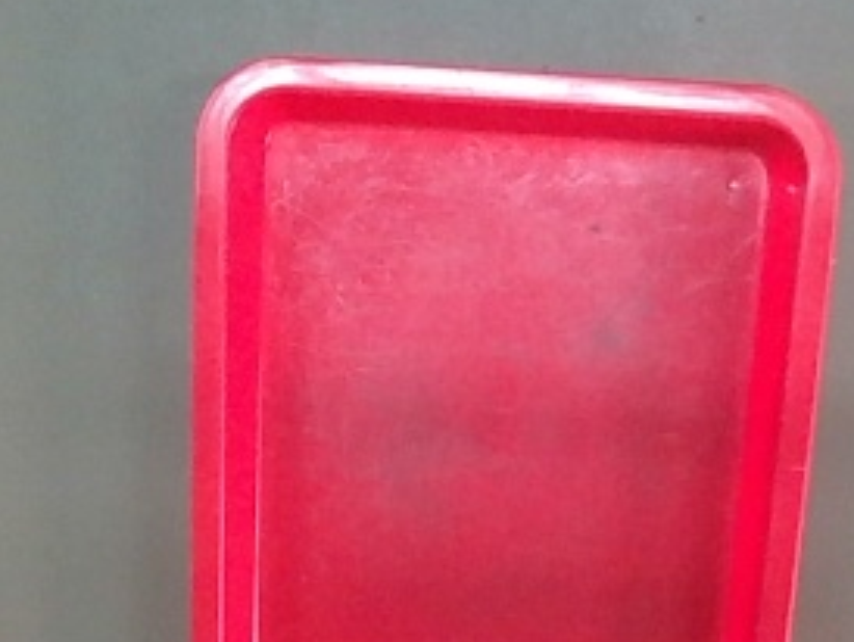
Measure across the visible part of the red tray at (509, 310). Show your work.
Real span ≈ 26.2 cm
Edge pixels: (196, 430), (806, 466)
Span in pixels = √((806 - 196)² + (466 - 430)²) = 611 px
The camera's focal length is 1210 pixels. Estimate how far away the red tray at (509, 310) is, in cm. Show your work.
Depth = focal length · real span / span in pixels = 1210 · 26.2 / 611 = 51.9 cm
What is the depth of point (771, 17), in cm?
50.6
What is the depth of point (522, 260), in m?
0.527
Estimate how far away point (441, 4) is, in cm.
50.8
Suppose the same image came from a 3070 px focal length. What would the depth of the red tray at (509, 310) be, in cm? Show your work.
Depth = focal length · real span / span in pixels = 3070 · 26.2 / 611 = 131.6 cm
